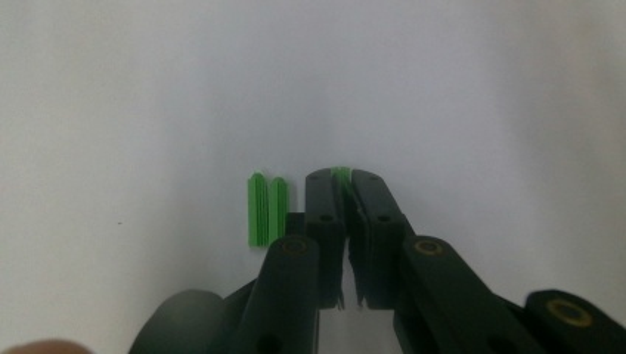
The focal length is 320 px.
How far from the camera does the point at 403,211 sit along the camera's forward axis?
10.9 centimetres

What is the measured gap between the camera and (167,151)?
124 millimetres

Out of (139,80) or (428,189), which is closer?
(428,189)

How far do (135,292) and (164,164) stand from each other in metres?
0.049

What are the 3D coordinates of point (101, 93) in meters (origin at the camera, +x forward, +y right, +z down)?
(0.132, -0.087, -0.034)

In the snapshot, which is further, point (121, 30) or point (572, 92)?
point (121, 30)

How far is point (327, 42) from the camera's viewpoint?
0.122 meters

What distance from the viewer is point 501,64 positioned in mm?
112

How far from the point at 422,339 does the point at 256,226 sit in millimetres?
53

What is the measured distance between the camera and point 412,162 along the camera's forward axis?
0.111 meters

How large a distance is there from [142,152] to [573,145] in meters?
0.154

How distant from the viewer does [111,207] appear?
12.4 cm

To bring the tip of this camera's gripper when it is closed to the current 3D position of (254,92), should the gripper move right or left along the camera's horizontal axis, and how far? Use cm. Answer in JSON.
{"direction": "left", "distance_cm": 3.1}

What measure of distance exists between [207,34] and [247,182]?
0.208ft

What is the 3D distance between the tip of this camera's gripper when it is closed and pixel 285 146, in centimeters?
2.6

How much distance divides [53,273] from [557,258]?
179mm

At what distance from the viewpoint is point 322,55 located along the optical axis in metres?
0.122

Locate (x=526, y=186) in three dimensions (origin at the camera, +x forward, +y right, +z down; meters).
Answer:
(0.105, 0.070, 0.003)

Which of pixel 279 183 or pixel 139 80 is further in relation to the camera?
pixel 139 80

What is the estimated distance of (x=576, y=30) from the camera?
0.110 metres

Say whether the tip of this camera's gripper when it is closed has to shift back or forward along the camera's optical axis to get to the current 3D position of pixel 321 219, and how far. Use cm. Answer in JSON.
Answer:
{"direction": "back", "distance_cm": 3.6}

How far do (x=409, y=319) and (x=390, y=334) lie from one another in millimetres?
33

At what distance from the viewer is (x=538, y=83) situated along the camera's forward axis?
10.9 cm

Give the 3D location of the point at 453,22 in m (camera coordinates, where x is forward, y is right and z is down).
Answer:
(0.116, 0.052, -0.056)

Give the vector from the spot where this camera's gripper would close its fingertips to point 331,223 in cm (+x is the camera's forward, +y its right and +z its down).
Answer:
(-3.9, -0.5, 0.4)
